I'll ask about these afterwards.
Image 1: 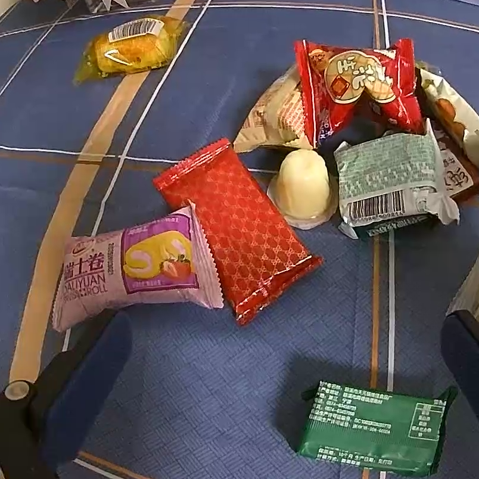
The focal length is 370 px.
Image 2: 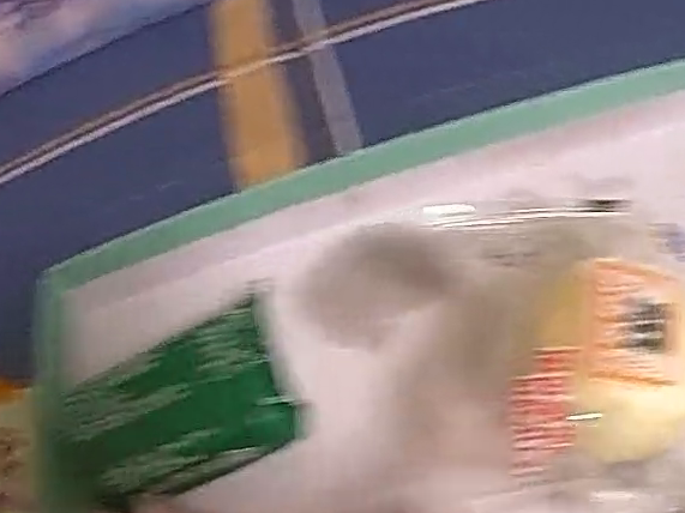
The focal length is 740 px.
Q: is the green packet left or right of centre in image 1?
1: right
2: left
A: 1
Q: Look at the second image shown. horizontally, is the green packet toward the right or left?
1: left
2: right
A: 1
